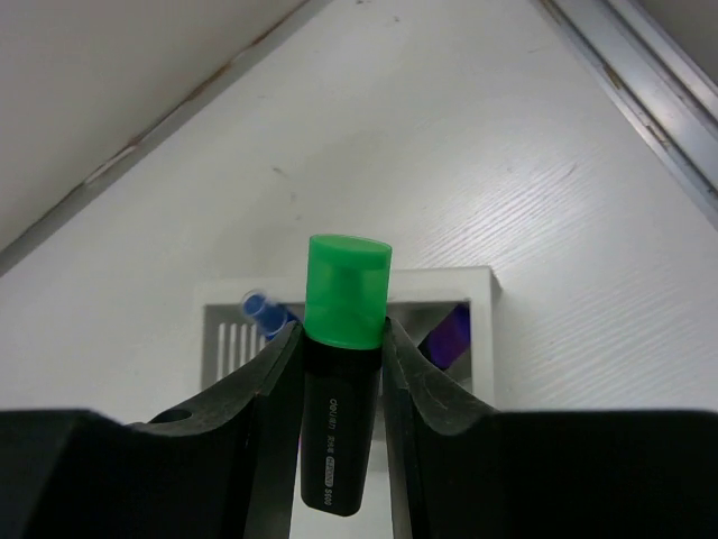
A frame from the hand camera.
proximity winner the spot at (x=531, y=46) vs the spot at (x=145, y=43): the spot at (x=531, y=46)
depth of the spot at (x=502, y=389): 0.335 meters
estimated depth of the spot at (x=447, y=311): 0.257 meters
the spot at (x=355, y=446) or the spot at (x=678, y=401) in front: the spot at (x=355, y=446)
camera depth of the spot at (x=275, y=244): 0.418 meters
